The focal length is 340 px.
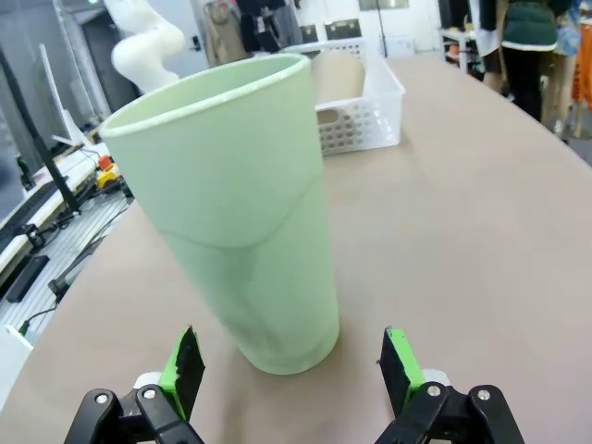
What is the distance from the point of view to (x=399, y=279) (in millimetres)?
227

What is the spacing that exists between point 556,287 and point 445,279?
8.5 centimetres

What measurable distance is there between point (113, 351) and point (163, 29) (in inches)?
34.06

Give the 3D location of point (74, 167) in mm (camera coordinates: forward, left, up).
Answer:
(1001, 799, 237)

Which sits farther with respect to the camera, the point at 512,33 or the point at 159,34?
the point at 512,33

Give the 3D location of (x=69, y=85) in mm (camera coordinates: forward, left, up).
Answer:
(2560, 2268, 1479)

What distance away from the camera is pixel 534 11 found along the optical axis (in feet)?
3.616

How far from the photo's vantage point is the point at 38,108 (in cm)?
215.9

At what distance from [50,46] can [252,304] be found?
3.633m

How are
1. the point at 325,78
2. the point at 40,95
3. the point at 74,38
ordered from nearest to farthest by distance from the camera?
1. the point at 325,78
2. the point at 40,95
3. the point at 74,38

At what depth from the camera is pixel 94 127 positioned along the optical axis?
2.730 m

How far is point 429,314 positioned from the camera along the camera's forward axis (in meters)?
0.199

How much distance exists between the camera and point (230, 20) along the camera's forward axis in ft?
10.360

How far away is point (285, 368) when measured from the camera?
0.596 ft

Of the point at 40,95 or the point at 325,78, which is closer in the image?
the point at 325,78

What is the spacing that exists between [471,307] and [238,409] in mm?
157

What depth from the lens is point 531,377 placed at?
14.4 cm

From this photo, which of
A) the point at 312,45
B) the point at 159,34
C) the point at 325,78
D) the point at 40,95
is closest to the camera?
the point at 325,78

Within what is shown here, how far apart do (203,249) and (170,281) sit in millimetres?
180

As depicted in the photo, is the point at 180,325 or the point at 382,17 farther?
the point at 382,17

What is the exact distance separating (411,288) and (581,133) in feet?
9.291

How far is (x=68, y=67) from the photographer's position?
99.27 inches

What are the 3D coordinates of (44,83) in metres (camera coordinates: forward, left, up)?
(2.203, 2.297, 1.367)
